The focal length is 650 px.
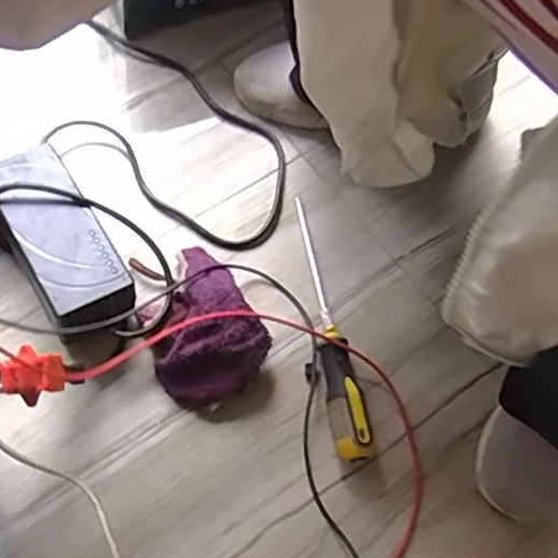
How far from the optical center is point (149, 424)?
0.529 meters

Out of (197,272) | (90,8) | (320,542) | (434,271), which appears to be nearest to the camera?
(90,8)

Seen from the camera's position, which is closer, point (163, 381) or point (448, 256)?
point (163, 381)

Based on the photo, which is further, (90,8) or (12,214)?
(12,214)

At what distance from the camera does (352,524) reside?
526 mm

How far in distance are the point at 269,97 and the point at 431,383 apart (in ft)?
1.030

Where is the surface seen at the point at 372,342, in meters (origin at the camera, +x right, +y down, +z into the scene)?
(0.081, 0.058, 0.600)

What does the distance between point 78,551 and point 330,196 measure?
1.298 feet

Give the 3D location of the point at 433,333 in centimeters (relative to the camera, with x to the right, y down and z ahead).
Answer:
(13.6, 5.2, 61.7)

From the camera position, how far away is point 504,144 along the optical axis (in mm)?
737

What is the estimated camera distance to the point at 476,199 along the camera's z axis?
0.702m

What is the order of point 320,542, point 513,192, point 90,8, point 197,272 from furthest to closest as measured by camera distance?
1. point 197,272
2. point 320,542
3. point 90,8
4. point 513,192

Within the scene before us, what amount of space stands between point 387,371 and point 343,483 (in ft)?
0.360

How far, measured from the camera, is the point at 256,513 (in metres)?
0.515

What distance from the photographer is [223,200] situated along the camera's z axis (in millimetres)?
644

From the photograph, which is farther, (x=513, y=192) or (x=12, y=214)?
(x=12, y=214)

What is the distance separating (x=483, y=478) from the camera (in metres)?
0.550

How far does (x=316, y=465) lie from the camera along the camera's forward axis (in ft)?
1.772

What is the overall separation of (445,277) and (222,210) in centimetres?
21.6

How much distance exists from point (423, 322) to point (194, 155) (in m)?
0.273

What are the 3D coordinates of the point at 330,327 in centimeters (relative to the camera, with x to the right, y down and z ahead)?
(4.3, 4.3, 57.8)

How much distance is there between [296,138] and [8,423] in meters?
0.394

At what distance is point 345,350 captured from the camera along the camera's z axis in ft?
1.875
